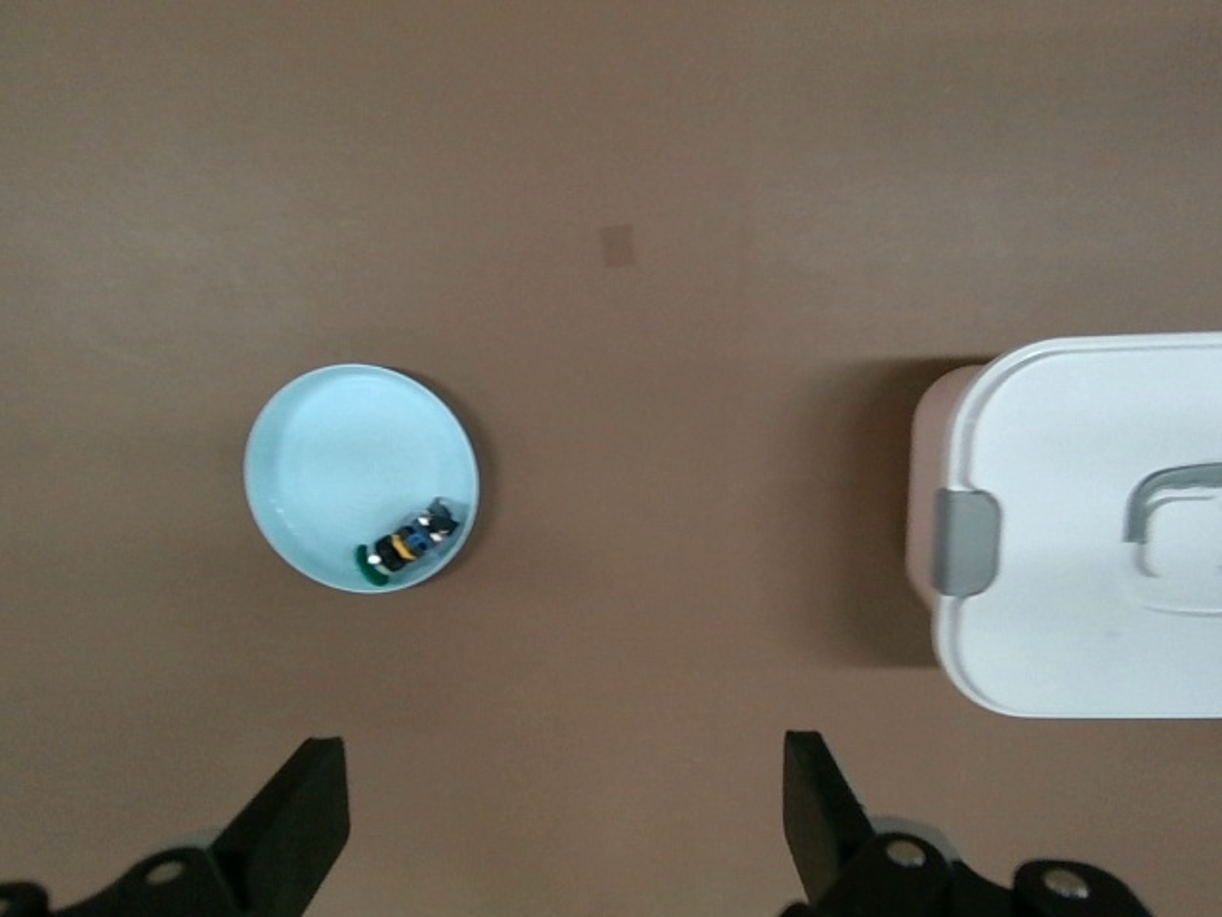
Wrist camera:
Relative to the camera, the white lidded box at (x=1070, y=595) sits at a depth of 44.3 cm.
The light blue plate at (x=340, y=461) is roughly 18.8 cm across.
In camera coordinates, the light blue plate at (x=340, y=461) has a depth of 59.6 cm.
